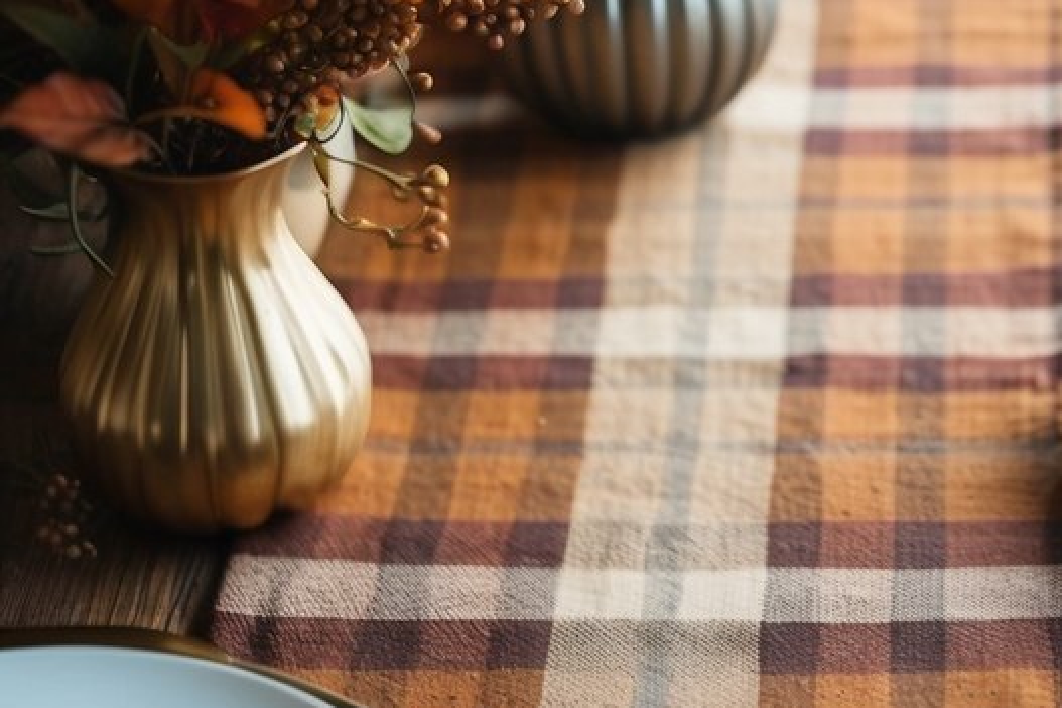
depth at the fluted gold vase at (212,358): 139 cm
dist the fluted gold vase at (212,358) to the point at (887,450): 25 cm
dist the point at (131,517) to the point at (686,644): 21 cm
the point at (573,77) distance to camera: 165 cm
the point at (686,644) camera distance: 138 cm
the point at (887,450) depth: 148 cm
